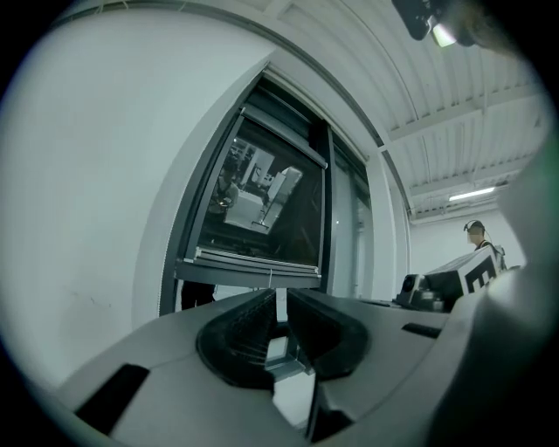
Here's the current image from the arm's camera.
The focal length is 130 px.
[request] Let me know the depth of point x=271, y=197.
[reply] around 598 millimeters
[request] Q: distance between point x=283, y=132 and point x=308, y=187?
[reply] around 345 millimeters
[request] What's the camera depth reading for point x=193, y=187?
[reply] around 366 millimeters
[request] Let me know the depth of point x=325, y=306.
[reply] around 67 millimeters
